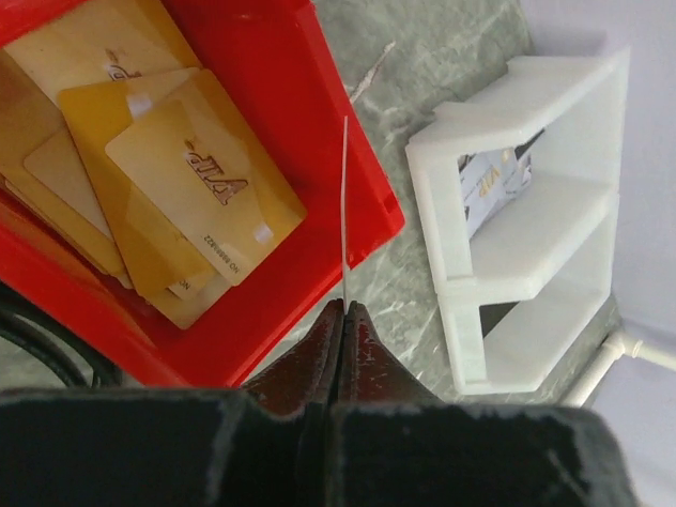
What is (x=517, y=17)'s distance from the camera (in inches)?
13.47

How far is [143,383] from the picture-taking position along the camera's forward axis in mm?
153

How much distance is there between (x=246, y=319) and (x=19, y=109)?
123 mm

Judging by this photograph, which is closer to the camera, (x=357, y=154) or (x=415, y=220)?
(x=357, y=154)

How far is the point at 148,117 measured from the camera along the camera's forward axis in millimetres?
186

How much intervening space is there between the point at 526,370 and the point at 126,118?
14.13 inches

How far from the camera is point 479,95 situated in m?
0.33

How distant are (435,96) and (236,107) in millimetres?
159

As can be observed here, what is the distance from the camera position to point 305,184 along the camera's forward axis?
0.759 ft

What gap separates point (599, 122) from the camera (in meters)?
0.34

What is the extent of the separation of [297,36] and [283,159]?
0.08 m

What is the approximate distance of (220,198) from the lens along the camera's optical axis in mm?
213

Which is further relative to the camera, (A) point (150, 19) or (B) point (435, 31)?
(B) point (435, 31)

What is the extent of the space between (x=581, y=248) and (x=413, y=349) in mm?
184

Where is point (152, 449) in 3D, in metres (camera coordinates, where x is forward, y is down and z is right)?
(0.032, 0.013, -0.013)

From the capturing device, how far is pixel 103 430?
33 mm

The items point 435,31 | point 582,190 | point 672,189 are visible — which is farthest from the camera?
point 672,189

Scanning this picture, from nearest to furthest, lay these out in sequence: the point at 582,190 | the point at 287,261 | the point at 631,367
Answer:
the point at 287,261 < the point at 582,190 < the point at 631,367

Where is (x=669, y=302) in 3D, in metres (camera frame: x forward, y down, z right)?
(0.629, 0.070, 0.477)

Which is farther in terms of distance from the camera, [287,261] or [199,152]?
[287,261]

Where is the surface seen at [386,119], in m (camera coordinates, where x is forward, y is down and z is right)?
(0.291, -0.085, 0.031)

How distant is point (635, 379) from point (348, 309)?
954 millimetres

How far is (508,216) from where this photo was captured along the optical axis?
0.37 m
